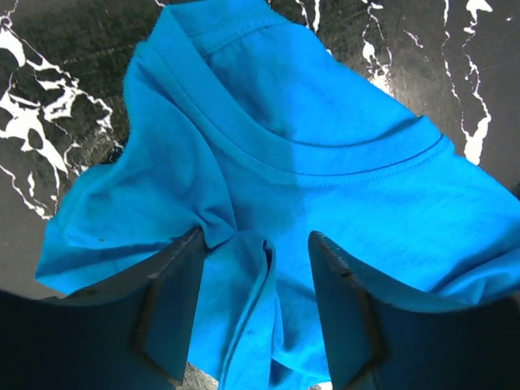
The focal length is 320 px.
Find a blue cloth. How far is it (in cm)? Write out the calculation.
Pixel: (262, 144)
Opposite edges: (207, 372), (374, 87)
Span in pixels = sqrt((374 - 207)**2 + (372 - 87)**2) = 330 px
True span ~ 16.7 cm
Depth = focal length * true span / span in pixels = 320 * 16.7 / 330 = 16.2 cm
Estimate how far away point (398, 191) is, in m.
0.171
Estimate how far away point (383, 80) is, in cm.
15.7
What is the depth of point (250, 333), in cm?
15.3
